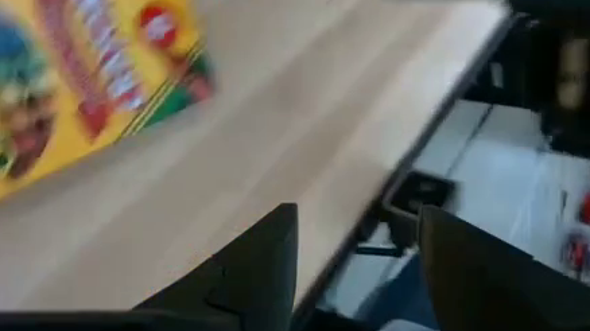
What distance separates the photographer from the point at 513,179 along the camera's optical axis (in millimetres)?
3273

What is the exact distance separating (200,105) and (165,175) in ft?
0.11

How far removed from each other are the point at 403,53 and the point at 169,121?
0.662 feet

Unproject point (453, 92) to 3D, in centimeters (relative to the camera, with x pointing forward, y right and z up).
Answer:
(40.6, 15.1, 7.0)

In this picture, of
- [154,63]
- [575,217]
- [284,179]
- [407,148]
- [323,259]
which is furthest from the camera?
[575,217]

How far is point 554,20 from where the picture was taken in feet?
0.49

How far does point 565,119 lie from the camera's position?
0.18 m

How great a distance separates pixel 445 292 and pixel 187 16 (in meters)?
0.14

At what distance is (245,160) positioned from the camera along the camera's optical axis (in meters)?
0.23

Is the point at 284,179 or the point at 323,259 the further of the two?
the point at 323,259

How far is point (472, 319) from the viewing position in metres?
0.08

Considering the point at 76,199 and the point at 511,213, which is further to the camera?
the point at 511,213

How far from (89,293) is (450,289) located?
0.15m

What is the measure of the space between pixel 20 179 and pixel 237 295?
4.37 inches

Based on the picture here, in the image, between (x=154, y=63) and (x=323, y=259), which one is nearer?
(x=154, y=63)

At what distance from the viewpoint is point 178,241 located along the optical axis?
207mm

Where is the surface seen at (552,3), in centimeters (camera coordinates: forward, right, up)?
(13.5, 8.4, 5.3)

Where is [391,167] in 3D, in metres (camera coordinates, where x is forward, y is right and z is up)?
(0.345, 0.077, -0.001)

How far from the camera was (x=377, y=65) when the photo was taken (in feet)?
0.98

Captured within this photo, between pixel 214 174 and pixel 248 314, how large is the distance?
15.5 cm

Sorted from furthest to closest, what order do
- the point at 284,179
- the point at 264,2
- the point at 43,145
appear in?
1. the point at 284,179
2. the point at 264,2
3. the point at 43,145

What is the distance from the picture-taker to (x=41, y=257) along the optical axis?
0.16 meters

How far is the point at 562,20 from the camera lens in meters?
0.15
